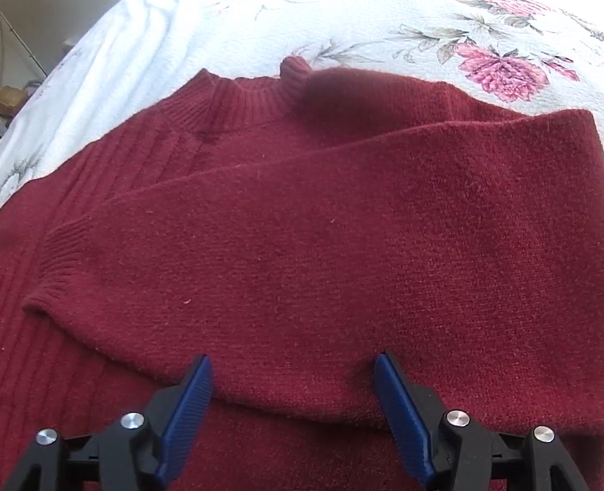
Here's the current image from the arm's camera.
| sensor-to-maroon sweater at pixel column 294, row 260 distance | 14.9 cm |
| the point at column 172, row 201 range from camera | 19.0 cm |
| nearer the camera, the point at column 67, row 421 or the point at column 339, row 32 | the point at column 67, row 421 |
